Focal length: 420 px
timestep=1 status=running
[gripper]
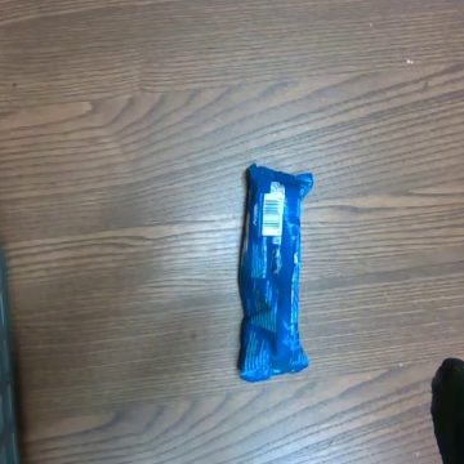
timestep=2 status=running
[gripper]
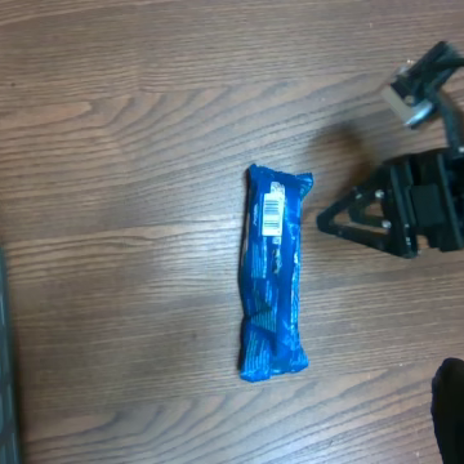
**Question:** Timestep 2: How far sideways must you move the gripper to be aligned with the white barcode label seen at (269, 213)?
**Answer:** Approximately 5.5 cm right.

